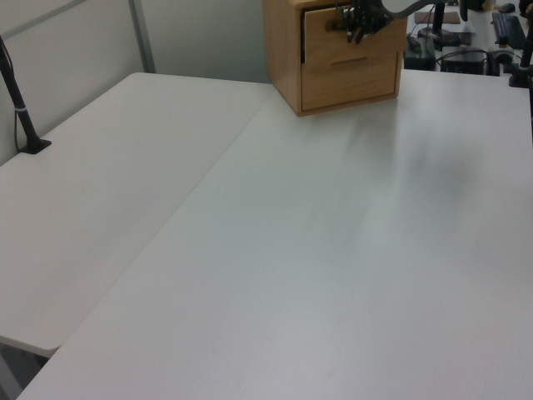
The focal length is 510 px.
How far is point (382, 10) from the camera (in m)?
1.27
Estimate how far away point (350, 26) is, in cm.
134.7
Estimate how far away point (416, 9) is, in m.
1.08
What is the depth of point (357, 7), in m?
1.29
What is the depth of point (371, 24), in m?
1.34
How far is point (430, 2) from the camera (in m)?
1.05
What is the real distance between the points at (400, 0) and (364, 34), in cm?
30.4
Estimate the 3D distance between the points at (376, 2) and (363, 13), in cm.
6.6
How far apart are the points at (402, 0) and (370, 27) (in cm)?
27.6
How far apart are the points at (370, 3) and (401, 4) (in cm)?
18.9
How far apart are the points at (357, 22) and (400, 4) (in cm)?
25.8
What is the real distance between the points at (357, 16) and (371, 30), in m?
0.07
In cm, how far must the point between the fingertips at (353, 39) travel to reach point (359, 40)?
1.9
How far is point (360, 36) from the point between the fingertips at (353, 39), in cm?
2.3
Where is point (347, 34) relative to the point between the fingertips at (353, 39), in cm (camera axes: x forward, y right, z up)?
-2.0, -1.9, 0.7
